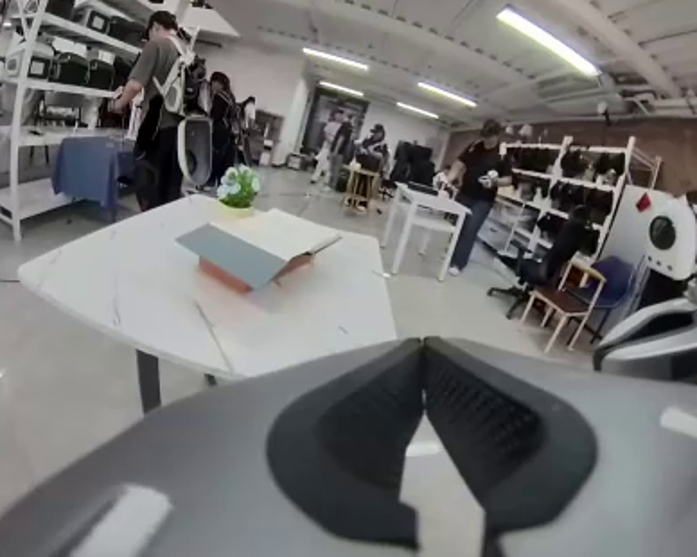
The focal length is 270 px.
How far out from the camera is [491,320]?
83.28 inches

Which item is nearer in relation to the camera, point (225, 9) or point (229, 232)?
point (229, 232)

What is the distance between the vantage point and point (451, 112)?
4.20 meters

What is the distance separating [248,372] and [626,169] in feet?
10.62

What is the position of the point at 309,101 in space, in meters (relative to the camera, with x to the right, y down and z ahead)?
(-0.905, -3.376, 4.630)

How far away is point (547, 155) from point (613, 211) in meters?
1.42

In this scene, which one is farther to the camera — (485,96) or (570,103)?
(485,96)

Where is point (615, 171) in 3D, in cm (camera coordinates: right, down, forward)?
(265.1, -94.2, 173.7)

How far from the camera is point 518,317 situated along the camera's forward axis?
221.0 cm

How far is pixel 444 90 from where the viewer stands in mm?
3725

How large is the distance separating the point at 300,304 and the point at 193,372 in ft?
3.10

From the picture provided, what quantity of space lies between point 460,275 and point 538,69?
309.6 centimetres

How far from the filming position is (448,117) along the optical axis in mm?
4324

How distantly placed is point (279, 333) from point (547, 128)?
4827 mm

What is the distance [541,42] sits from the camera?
1.37 m

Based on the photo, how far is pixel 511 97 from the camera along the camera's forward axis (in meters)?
3.47

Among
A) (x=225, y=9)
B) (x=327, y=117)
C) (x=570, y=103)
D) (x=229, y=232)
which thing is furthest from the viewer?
(x=327, y=117)

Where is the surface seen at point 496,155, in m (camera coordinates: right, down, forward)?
(1.517, -1.243, 2.310)

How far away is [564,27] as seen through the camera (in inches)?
51.00

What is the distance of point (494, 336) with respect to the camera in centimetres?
189.6

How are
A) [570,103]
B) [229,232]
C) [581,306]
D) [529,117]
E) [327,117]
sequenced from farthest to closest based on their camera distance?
[327,117] → [529,117] → [570,103] → [581,306] → [229,232]

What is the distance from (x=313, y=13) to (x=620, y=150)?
175.04 inches

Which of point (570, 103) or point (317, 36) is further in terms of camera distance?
point (317, 36)
